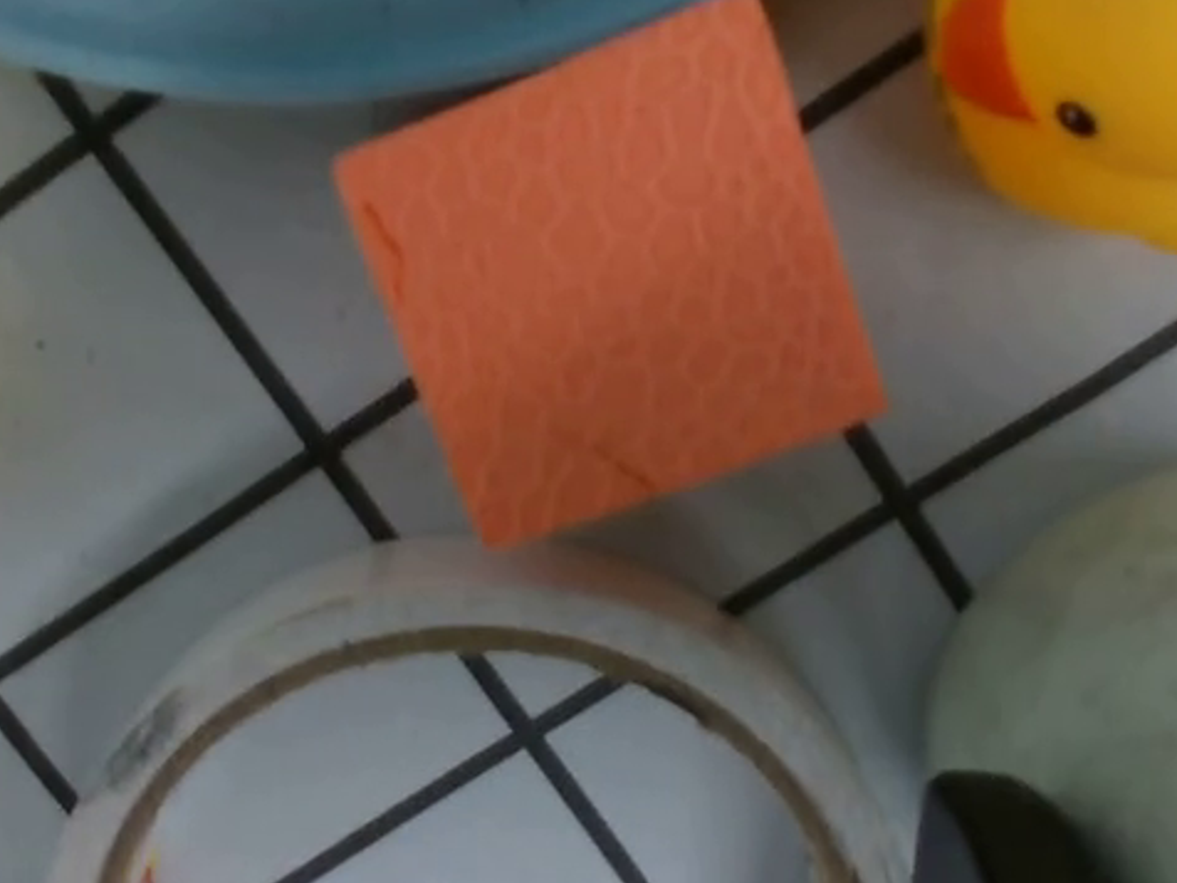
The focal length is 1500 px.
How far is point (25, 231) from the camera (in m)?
0.183
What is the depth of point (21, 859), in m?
0.202
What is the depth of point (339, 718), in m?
0.195
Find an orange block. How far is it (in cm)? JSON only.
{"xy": [614, 258], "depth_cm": 14.1}
